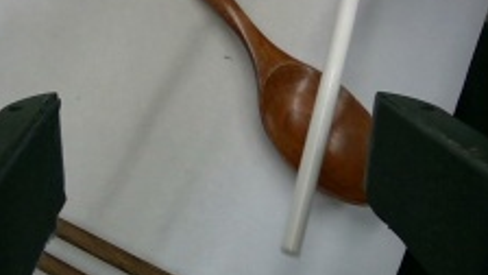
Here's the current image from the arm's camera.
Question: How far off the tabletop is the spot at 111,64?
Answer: 0 mm

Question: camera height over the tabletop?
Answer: 187 mm

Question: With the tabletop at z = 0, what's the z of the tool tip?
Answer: 81 mm

